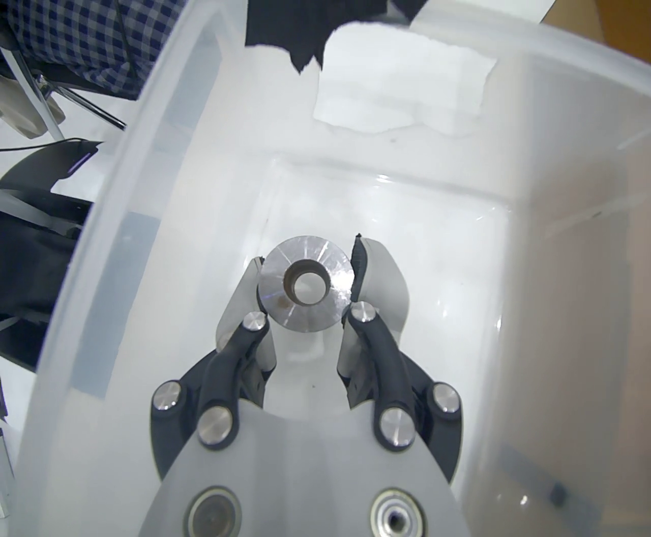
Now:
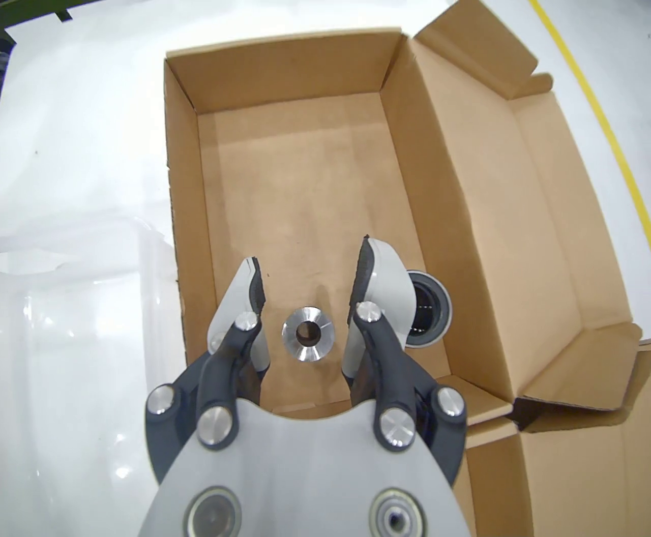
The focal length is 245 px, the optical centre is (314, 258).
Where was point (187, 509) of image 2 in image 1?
on the gripper
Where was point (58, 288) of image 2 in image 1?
[318, 169]
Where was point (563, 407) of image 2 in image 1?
out of view
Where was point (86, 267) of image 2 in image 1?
[404, 151]
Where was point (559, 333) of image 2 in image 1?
out of view
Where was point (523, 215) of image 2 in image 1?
out of view
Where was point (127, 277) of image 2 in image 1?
[415, 191]
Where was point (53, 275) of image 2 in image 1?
[344, 145]
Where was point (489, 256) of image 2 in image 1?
out of view
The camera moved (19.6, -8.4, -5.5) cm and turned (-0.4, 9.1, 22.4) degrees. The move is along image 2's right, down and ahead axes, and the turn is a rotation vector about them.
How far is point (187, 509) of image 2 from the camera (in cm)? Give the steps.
In image 1: it moves with the camera, so can't triangulate
Estimated depth ≈ 4.3 cm
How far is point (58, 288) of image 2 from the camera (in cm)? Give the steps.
In image 1: (318, 169)
Lens distortion: too large to triangulate
Estimated depth ≈ 22.2 cm
